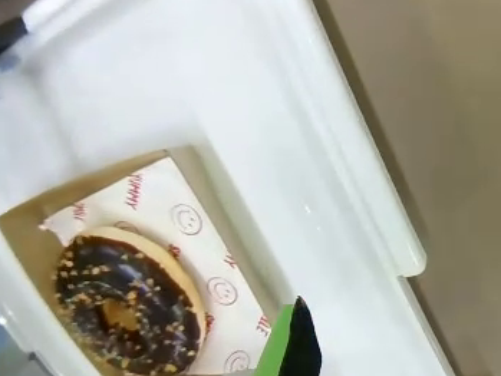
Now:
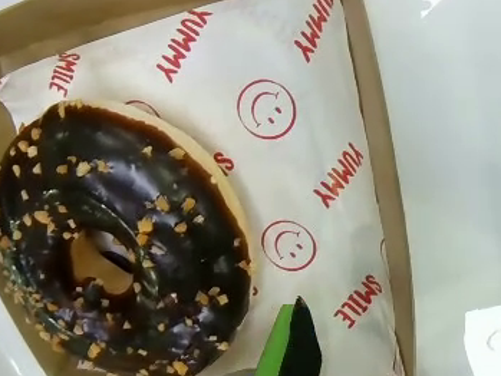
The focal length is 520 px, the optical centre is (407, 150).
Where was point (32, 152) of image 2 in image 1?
[70, 264]
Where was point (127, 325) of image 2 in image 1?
[138, 346]
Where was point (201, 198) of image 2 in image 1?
[158, 276]
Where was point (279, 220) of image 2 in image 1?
[212, 277]
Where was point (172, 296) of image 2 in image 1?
[156, 329]
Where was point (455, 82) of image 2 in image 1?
[280, 190]
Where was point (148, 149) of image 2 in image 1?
[125, 256]
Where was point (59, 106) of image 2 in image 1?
[78, 237]
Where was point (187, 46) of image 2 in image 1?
[137, 191]
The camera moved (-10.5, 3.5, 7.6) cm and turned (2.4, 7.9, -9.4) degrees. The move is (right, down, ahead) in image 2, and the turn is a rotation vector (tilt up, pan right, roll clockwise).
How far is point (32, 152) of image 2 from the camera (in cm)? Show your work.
Same point in image 1: (70, 264)
Lens distortion: too large to triangulate
Estimated depth ≈ 11.8 cm
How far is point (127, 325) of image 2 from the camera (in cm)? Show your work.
Same point in image 1: (138, 346)
Lens distortion: too large to triangulate
Estimated depth ≈ 13.3 cm
